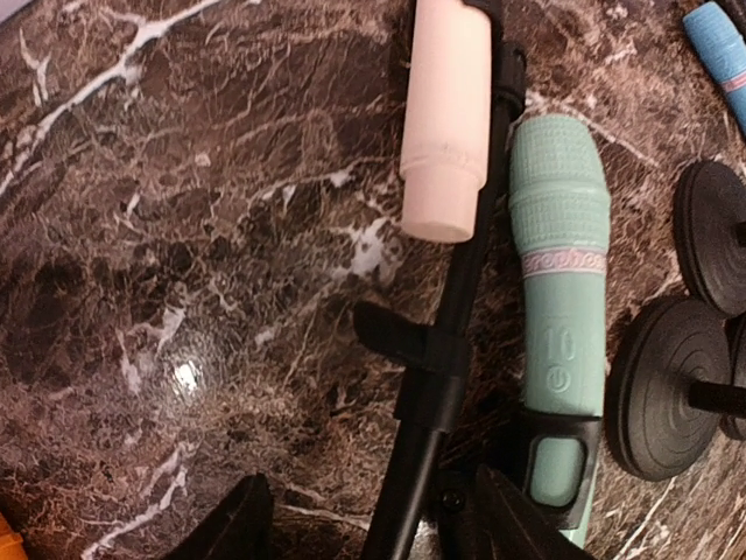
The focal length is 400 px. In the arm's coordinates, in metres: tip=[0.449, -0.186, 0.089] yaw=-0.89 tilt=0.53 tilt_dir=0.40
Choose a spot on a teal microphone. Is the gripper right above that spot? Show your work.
Teal microphone: at (561, 201)
Going straight down, the gripper lands at: (345, 425)
Error right in the picture: about 0.078 m
Error up in the picture: about 0.087 m
Picture right, in the arm's axes = (cos(yaw), sin(yaw)) = (cos(-0.89), sin(-0.89)) = (0.629, -0.777)
Picture up, in the arm's axes = (-sin(yaw), cos(yaw)) = (0.777, 0.629)
Move = error right * picture right + error up * picture up = 0.078 * (0.629, -0.777) + 0.087 * (0.777, 0.629) = (0.117, -0.006) m
Goal = tip + move = (0.449, -0.186) + (0.117, -0.006) = (0.566, -0.192) m
Distance to move = sqrt(0.117^2 + (-0.006)^2) = 0.117 m
Lined up (within 0.02 m)? 0.117 >= 0.02, so no
